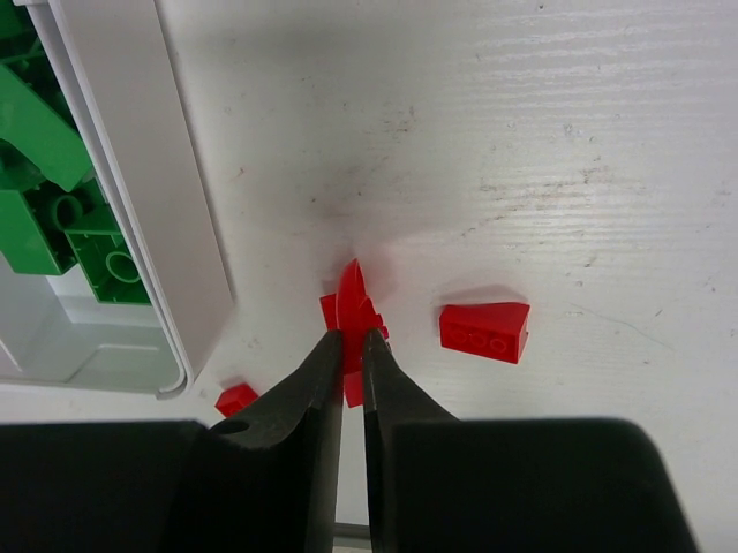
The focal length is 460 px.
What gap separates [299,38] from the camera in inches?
5.48

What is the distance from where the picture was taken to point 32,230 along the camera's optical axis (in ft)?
0.475

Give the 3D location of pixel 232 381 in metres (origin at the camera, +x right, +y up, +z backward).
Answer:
(-0.071, -0.052, -0.231)

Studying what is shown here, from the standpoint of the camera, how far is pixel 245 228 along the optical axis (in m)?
0.180

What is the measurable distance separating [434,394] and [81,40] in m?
0.187

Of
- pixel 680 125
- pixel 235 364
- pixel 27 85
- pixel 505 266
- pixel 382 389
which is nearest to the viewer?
pixel 382 389

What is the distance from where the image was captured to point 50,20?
104 mm

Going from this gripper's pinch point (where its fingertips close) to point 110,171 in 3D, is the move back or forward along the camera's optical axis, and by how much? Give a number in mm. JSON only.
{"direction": "back", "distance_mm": 24}

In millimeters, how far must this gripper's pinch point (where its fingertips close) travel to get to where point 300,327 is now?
62

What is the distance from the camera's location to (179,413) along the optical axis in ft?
0.824

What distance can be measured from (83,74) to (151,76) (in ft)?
0.093

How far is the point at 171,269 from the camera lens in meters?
0.150

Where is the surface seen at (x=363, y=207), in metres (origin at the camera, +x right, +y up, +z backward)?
(-0.003, 0.027, -0.169)

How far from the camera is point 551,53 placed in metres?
0.134

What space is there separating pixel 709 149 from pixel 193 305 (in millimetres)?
181

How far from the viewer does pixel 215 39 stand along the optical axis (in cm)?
14.2

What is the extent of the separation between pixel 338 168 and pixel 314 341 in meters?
0.084

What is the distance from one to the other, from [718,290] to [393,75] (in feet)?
0.476

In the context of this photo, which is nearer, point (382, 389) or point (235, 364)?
point (382, 389)

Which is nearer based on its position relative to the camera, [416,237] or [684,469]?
[416,237]

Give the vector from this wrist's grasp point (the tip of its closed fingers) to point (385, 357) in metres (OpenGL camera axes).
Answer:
(0.009, 0.000, 0.036)

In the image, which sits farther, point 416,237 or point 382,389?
point 416,237

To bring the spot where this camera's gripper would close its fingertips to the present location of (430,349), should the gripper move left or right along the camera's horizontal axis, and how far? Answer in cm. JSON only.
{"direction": "right", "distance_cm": 3.2}

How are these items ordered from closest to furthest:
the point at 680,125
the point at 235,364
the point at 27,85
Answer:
the point at 27,85 → the point at 680,125 → the point at 235,364

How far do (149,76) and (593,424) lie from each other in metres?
0.150

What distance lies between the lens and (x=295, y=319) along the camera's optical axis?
0.666 feet

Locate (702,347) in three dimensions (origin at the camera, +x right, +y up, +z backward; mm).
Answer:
(137, -28, -186)
